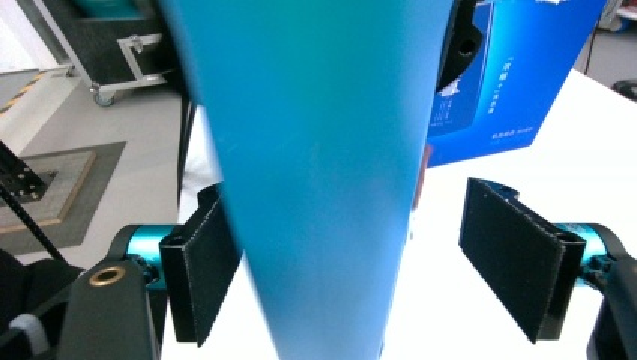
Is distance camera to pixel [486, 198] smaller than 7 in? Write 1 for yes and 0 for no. 1
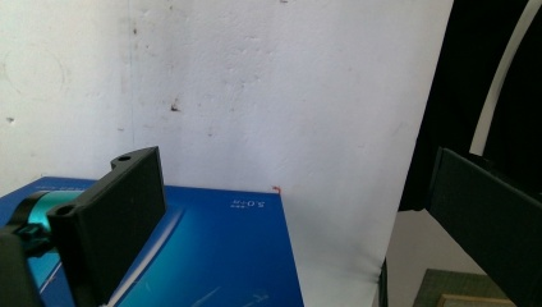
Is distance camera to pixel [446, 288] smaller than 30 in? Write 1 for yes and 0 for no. 0
